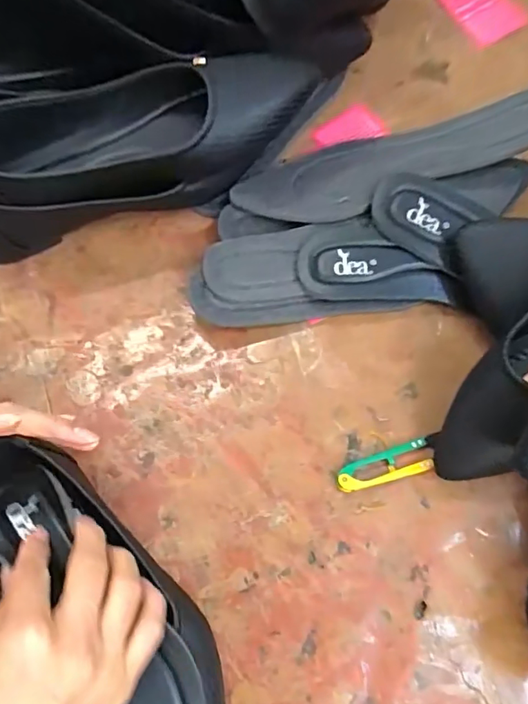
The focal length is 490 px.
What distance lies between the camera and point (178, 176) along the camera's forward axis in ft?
1.289

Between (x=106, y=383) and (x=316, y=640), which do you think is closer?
(x=316, y=640)

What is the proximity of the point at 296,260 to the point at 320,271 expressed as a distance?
0.070ft

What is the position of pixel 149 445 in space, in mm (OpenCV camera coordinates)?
(-82, 69, 353)

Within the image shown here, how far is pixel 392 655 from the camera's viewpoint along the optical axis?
280 mm

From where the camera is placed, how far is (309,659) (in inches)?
11.11

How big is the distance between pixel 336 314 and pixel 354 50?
0.229 meters

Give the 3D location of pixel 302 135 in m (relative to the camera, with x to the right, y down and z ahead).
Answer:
(0.033, -0.173, 0.463)

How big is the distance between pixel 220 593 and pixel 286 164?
34.3 cm

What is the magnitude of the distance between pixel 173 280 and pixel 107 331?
0.211ft

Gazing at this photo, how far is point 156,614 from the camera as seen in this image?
24.5 centimetres

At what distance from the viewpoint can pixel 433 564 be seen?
30.5cm

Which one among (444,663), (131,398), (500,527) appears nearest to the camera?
(444,663)

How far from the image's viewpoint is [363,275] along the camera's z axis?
38.0 cm

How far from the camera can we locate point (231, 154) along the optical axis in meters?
0.392

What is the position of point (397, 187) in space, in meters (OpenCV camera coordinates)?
(0.100, -0.116, 0.399)

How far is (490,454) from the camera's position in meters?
0.301

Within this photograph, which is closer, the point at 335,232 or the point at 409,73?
the point at 335,232

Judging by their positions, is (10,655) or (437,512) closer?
(10,655)

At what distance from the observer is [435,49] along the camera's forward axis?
0.502 metres

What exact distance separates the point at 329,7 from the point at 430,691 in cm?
46.4

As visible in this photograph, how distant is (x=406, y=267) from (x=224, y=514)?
0.224m

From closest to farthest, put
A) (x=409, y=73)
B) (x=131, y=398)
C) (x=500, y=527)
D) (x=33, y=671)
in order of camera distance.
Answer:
(x=33, y=671) → (x=500, y=527) → (x=131, y=398) → (x=409, y=73)
